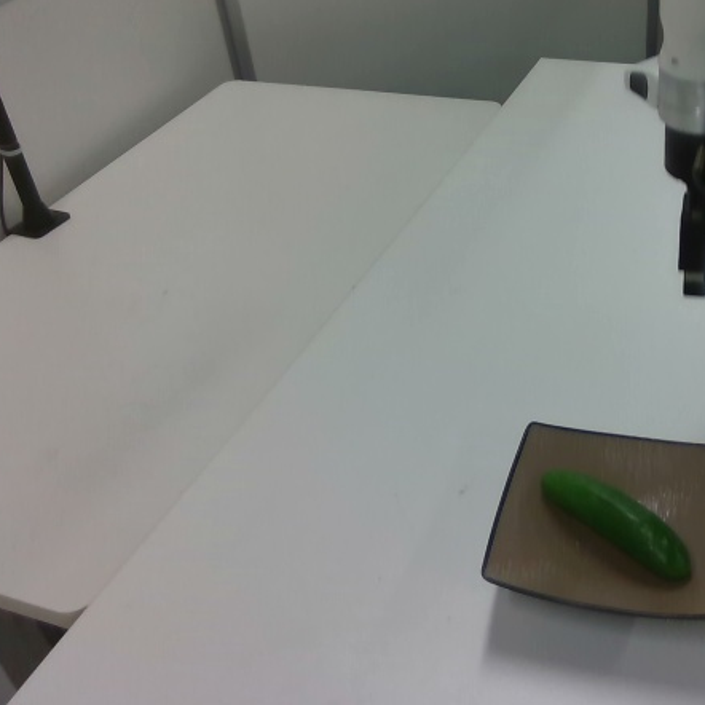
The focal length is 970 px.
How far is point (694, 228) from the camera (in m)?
0.862
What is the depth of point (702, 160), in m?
0.853
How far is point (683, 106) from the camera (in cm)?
82.3
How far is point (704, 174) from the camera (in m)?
0.862
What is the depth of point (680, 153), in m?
0.861
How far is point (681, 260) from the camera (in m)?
0.882
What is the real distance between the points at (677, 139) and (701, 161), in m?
0.029
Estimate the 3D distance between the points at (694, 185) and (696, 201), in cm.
1.6
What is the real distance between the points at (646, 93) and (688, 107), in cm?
6.8
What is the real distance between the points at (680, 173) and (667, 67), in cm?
9.9
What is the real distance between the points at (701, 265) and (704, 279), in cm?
4.2
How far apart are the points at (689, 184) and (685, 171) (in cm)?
1.3
